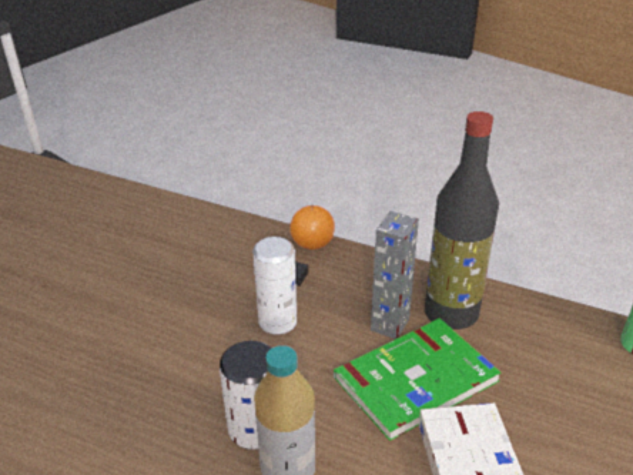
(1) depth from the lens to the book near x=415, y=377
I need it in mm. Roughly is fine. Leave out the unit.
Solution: 917
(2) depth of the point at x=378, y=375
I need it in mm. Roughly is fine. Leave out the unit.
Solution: 919
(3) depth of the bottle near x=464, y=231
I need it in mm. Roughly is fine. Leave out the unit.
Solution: 907
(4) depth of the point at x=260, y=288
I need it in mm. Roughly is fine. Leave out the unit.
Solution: 956
